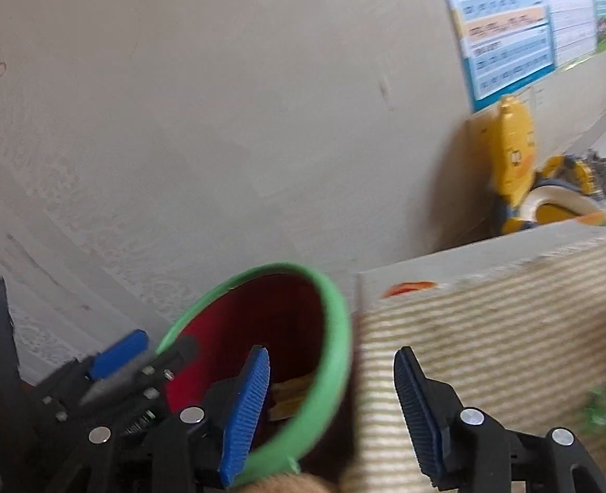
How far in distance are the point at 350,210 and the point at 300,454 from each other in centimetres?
42.5

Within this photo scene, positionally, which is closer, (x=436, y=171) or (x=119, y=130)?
(x=119, y=130)

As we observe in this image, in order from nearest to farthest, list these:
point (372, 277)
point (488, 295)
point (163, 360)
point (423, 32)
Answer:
point (163, 360), point (488, 295), point (372, 277), point (423, 32)

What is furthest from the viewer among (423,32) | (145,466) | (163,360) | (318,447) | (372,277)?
(423,32)

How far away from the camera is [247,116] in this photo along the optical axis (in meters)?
0.405

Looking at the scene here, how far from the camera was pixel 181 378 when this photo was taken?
14.24 inches

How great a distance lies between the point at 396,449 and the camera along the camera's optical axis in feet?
0.639

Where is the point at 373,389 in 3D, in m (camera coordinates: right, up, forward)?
(0.055, -0.113, 0.233)

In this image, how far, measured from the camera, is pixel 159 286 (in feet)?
1.578

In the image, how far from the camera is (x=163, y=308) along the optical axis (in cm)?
50.7

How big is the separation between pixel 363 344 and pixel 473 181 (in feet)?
1.856

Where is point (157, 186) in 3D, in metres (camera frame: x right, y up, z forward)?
(-0.198, 0.084, 0.402)

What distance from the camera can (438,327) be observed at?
0.259 meters

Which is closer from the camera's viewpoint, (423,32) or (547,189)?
(423,32)

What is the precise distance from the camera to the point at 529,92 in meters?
0.575

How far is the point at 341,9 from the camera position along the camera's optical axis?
1.181 feet

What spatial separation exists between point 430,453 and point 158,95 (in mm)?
424

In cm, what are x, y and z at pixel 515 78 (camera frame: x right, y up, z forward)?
(46.9, 40.0, 54.0)

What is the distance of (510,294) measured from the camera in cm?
24.7

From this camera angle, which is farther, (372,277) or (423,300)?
(372,277)

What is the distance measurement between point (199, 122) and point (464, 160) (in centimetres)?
52.6

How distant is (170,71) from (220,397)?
38.5 centimetres

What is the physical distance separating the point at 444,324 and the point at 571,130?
100.1cm
